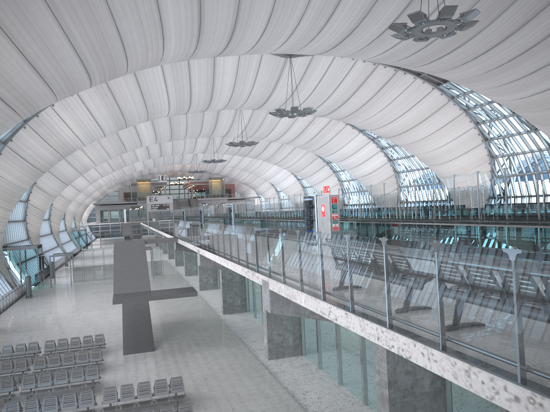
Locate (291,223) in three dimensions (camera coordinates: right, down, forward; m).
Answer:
(0.81, 0.83, 22.75)

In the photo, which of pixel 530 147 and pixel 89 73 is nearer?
pixel 89 73

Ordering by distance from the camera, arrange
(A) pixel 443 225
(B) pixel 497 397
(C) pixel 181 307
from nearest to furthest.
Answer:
(B) pixel 497 397 < (A) pixel 443 225 < (C) pixel 181 307

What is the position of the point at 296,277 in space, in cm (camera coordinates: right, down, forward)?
(39, 126, 846)

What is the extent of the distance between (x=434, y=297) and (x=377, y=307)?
1.16 meters

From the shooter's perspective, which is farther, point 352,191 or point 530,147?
point 530,147

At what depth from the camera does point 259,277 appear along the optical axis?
35.9 feet

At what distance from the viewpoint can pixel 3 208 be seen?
3975 centimetres

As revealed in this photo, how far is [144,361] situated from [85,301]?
18.3 metres

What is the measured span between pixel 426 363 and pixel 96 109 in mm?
38809

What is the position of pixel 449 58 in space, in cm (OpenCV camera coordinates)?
(1194, -1014, 3262)

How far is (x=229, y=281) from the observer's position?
30.2 m

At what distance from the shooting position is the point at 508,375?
3.80 metres

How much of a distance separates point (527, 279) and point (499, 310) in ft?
1.37

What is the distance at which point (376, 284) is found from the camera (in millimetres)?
5743

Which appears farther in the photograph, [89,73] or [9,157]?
[9,157]

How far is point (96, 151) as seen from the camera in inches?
2249

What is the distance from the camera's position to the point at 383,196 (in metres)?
17.5

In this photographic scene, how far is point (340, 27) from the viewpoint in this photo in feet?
93.3

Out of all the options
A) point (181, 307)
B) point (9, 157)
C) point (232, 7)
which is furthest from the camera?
point (9, 157)

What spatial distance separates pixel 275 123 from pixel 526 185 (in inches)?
2081

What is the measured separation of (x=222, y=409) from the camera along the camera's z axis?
15462 millimetres

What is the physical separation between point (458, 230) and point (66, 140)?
36573mm
